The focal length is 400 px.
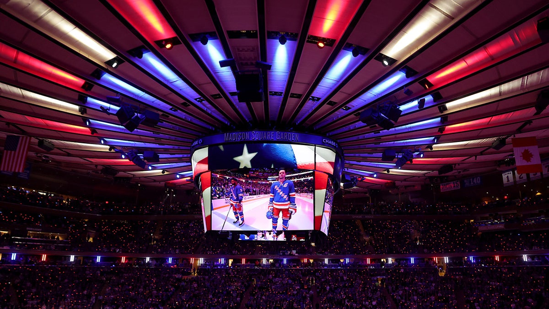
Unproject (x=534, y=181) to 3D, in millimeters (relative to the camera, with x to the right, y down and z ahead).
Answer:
(26542, 2806, 40500)

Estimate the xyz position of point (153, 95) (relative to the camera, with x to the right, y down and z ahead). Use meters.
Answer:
(-4.98, -2.41, 16.30)

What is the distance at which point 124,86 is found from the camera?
16.2 meters

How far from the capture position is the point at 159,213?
44344 millimetres

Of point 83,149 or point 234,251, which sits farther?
point 234,251

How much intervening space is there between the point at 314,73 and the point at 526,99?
9.21 meters

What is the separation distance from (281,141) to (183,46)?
817cm

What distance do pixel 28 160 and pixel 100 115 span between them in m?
20.5

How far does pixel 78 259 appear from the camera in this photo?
129ft

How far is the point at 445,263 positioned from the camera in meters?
42.0

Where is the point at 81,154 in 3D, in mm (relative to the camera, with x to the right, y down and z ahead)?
(-12823, 0, 26344)

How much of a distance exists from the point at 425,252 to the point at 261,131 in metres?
28.1

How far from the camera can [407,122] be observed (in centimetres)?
1862

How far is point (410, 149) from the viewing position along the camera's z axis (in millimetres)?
22969

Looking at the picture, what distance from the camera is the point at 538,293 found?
31.4m

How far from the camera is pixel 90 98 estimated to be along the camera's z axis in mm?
17016

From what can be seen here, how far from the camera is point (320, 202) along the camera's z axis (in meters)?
20.8

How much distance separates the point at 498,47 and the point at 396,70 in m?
3.16

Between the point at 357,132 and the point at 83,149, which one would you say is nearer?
the point at 357,132

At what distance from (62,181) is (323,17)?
41.2 meters

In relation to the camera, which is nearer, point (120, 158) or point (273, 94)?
point (273, 94)

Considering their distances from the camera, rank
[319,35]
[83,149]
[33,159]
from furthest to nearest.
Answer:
1. [33,159]
2. [83,149]
3. [319,35]

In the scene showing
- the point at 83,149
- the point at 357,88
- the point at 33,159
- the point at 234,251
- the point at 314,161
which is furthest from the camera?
the point at 234,251
